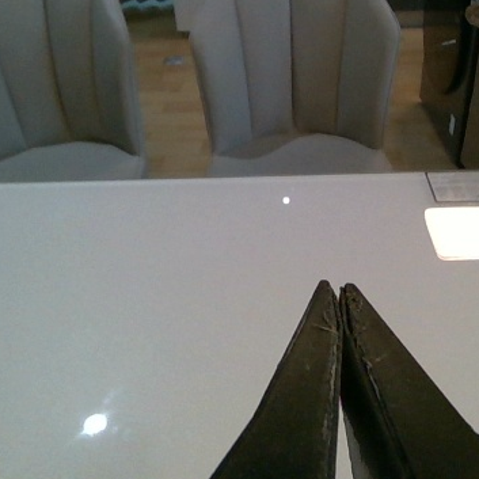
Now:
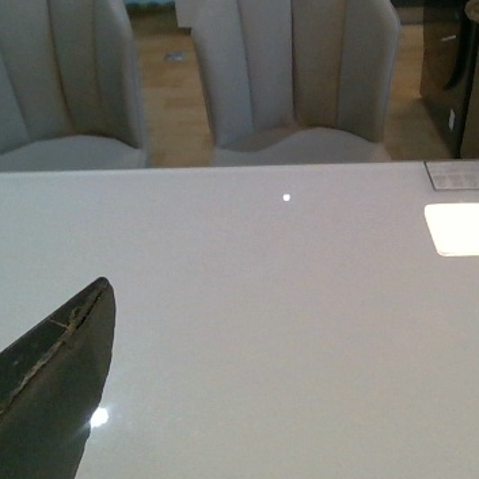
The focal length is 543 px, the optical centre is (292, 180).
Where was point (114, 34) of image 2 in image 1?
[111, 40]
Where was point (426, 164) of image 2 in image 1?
[427, 175]
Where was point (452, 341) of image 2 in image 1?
[455, 359]
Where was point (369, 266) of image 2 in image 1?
[370, 280]
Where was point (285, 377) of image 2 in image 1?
hidden
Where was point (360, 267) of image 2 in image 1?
[360, 282]
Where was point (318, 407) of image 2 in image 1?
hidden
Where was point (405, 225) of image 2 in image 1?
[406, 238]
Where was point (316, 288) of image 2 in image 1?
hidden
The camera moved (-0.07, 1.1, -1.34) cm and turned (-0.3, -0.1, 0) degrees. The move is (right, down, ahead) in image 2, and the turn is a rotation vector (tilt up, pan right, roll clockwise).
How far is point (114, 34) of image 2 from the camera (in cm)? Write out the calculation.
In image 1: (111, 40)
Lens distortion: small
With the camera's turn undone = (111, 40) rotated by (0.3, 0.1, 0) degrees = (112, 37)
Disparity in y = 37 - 34 = 3 px, too small to triangulate
Depth by eye ≈ 116.9 cm
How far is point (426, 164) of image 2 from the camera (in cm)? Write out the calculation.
In image 1: (427, 175)
Lens distortion: small
With the camera's turn undone = (427, 175) rotated by (0.3, 0.1, 0) degrees = (428, 172)
Disparity in y = 172 - 164 = 8 px, too small to triangulate
Depth by eye ≈ 80.4 cm
